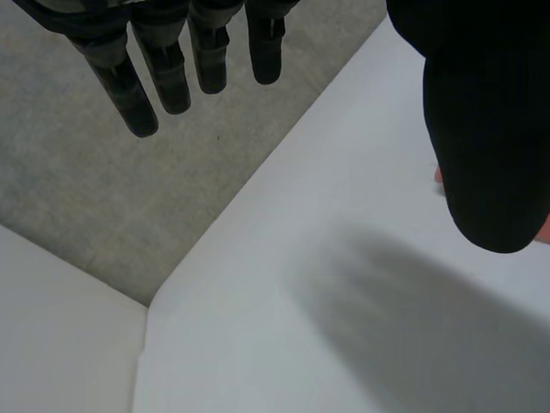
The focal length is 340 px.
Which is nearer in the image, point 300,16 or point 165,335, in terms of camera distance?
point 165,335

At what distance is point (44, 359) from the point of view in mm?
422

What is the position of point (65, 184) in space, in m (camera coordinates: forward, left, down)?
(0.606, 0.373, -0.039)

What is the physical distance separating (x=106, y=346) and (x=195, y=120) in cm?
40.6

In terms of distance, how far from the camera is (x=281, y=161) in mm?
609

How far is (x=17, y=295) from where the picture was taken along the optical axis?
0.483 metres

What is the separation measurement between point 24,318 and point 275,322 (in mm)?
368

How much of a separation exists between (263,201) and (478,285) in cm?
37.8

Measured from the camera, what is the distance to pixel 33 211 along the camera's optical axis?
23.71 inches

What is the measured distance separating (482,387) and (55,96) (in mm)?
675

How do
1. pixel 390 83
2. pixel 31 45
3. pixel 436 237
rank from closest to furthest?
pixel 436 237, pixel 390 83, pixel 31 45

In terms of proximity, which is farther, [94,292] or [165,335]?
[94,292]

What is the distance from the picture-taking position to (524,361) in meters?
0.161

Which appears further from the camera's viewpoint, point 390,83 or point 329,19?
point 329,19

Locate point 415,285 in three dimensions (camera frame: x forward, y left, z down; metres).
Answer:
(0.231, -0.095, 0.053)

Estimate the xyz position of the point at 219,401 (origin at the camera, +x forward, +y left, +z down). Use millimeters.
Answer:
(308, 50, 177)

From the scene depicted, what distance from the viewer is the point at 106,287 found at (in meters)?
0.643

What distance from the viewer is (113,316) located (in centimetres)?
58.3

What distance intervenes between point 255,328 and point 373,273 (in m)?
0.138

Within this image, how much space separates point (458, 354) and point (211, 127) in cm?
56.7

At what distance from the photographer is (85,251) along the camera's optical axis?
25.35 inches

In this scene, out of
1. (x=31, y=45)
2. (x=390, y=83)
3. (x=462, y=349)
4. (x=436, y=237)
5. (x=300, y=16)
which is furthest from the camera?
(x=300, y=16)

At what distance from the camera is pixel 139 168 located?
2.083 ft
